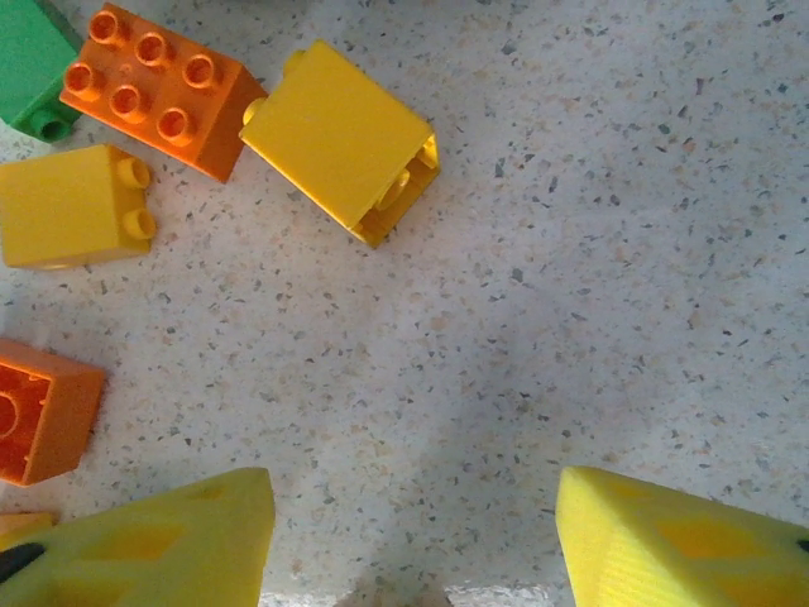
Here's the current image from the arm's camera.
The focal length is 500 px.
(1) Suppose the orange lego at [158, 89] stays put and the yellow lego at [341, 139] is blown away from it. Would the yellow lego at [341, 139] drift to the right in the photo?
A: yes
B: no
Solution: A
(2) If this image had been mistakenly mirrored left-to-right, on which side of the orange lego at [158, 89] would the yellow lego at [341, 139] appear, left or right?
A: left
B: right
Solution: A
